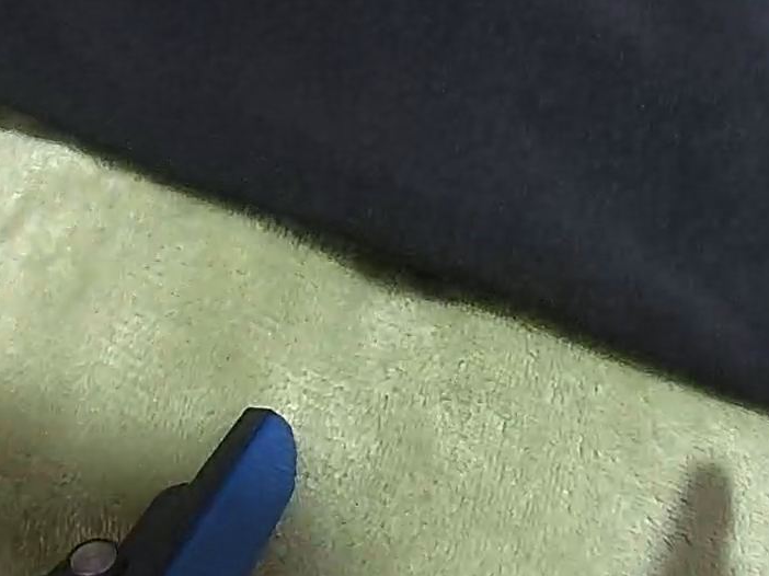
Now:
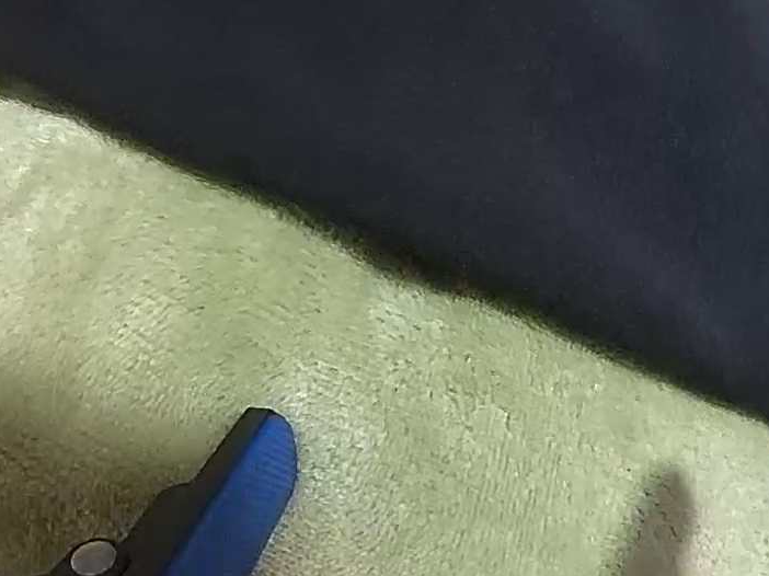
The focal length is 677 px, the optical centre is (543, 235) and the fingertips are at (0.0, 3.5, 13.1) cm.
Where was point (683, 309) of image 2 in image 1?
[686, 307]
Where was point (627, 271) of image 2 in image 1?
[624, 266]
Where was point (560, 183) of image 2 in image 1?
[551, 179]
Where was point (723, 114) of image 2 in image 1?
[726, 108]
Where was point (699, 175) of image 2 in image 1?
[698, 165]
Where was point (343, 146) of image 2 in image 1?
[326, 154]
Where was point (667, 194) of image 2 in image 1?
[664, 185]
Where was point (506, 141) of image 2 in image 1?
[493, 140]
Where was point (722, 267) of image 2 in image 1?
[726, 258]
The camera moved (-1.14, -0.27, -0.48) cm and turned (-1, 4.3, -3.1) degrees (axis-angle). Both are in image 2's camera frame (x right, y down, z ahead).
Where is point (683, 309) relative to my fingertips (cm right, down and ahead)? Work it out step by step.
In image 1: (686, 307)
Lens distortion: small
With the camera's turn undone = (686, 307) rotated by (1, -4.3, 3.1) degrees = (630, 300)
Disparity in x = 630 − 683 = -53 px
Pixels from centre = 630 − 543 = 87 px
Depth = (focal length × move right − pixels from centre × move ahead) ÷ disparity = (677 × (-1.14) − 87 × (-0.48)) ÷ (-53) = (-771.78 − (-41.76)) ÷ (-53) = -730.02 ÷ (-53) = 13.8 cm
Right of the camera = (x − centre x) × depth ÷ focal length = (683 − 543) × 13.8 ÷ 677 = 2.9 cm
Down from the camera = (y − centre y) × depth ÷ focal length = (309 − 235) × 13.8 ÷ 677 = 1.5 cm
Offset = (right, down, depth) − fingertips = (2.9, 1.5, 13.8) − (0.0, 3.5, 13.1) = (2.9, -2.0, 0.7) cm
Between the fingers? maybe
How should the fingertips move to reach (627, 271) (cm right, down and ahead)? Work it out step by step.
In image 1: (624, 266)
Lens distortion: small
With the camera's turn undone = (624, 266) rotated by (1, -4.3, 3.1) degrees = (571, 257)
Disparity in x = 571 − 627 = -56 px
Pixels from centre = 571 − 543 = 28 px
Depth = (focal length × move right − pixels from centre × move ahead) ÷ disparity = (677 × (-1.14) − 28 × (-0.48)) ÷ (-56) = (-771.78 − (-13.44)) ÷ (-56) = -758.34 ÷ (-56) = 13.5 cm
Right of the camera = (x − centre x) × depth ÷ focal length = (627 − 543) × 13.5 ÷ 677 = 1.7 cm
Down from the camera = (y − centre y) × depth ÷ focal length = (271 − 235) × 13.5 ÷ 677 = 0.7 cm
Offset = (right, down, depth) − fingertips = (1.7, 0.7, 13.5) − (0.0, 3.5, 13.1) = (1.7, -2.8, 0.4) cm
Between the fingers? no
